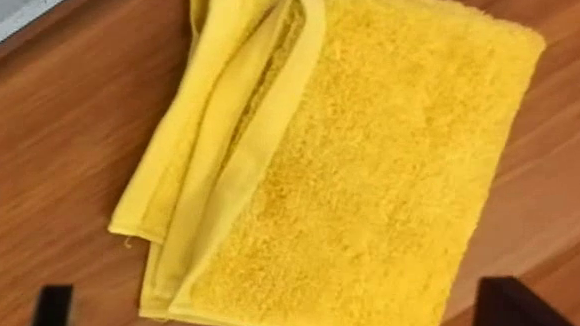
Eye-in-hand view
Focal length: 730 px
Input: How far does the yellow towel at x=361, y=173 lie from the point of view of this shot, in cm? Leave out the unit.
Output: 38.7
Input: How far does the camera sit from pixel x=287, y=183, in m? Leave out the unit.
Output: 0.375
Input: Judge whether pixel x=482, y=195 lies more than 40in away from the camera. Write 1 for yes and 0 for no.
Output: 0
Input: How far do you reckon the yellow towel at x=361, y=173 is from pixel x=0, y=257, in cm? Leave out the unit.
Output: 19.0
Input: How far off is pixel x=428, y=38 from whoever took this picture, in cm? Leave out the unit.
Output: 37.4
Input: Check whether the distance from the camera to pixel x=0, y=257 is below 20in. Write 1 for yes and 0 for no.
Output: 1
